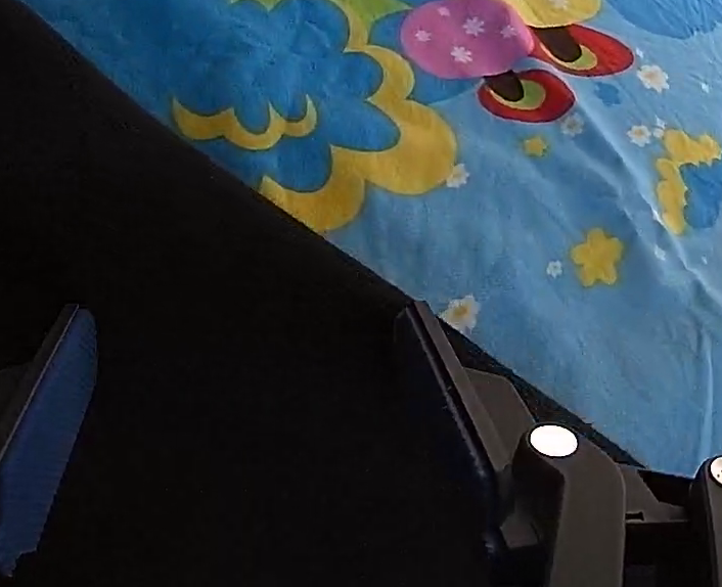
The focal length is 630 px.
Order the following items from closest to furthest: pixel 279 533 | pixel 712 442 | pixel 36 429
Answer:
pixel 36 429 → pixel 279 533 → pixel 712 442

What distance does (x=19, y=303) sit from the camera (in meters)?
0.112

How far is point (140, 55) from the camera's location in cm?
16.5

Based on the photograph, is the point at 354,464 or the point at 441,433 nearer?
the point at 441,433

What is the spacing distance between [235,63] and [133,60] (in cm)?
3.0

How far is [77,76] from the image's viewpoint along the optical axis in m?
0.122

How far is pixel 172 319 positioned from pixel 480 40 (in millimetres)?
152

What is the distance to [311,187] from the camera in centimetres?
16.6

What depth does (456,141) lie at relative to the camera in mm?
187

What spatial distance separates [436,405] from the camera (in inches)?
3.95

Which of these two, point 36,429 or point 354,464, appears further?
point 354,464

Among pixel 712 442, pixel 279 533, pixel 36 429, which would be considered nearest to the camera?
pixel 36 429

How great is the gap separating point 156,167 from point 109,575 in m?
0.083

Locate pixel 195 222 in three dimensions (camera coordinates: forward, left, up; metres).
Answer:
(0.122, 0.033, 0.014)

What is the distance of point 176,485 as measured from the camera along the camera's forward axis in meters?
0.114

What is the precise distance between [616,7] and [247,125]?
0.187 meters

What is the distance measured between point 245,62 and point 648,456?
161 mm

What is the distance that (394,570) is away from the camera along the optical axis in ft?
0.397

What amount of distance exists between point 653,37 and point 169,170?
0.758 feet

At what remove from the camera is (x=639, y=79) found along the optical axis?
23.0cm

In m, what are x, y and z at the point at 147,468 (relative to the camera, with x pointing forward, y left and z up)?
(0.113, 0.039, -0.035)

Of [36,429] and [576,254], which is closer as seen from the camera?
[36,429]

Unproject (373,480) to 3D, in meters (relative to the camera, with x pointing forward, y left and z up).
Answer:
(0.125, -0.004, -0.038)
